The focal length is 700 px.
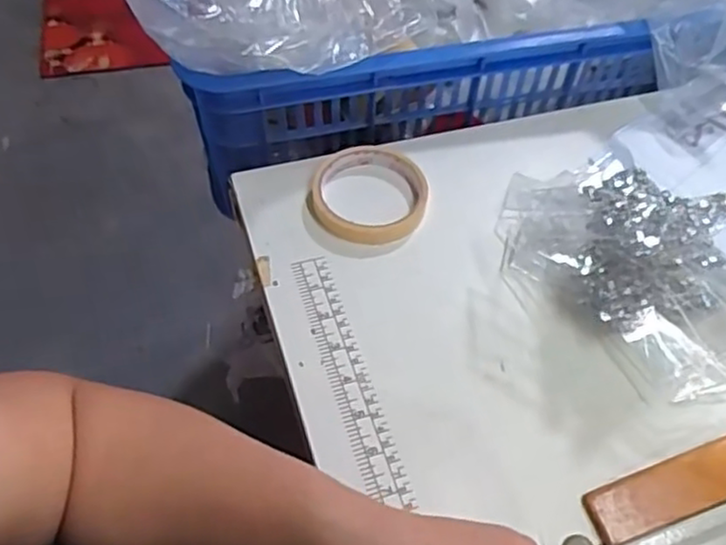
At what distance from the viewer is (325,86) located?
55.7 cm

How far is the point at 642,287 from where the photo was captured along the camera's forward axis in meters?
0.449

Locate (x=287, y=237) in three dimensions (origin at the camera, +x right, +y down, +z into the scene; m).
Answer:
(-0.056, -0.026, 0.523)

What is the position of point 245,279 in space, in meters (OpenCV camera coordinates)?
(-0.232, 0.014, 1.387)

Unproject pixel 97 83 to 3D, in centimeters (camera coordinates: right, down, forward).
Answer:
(-64.7, -46.2, 171.8)

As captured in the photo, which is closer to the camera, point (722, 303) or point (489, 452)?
point (489, 452)

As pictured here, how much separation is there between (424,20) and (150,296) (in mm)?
1045

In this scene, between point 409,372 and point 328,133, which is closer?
point 409,372

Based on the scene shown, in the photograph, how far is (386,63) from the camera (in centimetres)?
55.6

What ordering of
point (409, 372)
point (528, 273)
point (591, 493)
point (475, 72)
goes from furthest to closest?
point (475, 72) → point (528, 273) → point (409, 372) → point (591, 493)

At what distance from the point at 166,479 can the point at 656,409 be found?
0.307 metres

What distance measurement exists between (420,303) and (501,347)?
63 millimetres

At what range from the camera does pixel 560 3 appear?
634 millimetres

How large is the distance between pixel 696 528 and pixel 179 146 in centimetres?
140.7

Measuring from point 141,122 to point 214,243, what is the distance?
377mm

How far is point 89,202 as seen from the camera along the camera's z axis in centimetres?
151.9

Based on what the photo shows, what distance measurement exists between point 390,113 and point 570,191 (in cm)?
19.3

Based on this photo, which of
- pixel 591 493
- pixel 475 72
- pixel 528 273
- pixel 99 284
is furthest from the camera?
pixel 99 284

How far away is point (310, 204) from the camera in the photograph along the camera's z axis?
21.33 inches

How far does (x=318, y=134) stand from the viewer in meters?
0.617

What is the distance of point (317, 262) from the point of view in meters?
0.511

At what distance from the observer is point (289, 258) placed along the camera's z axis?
513 mm
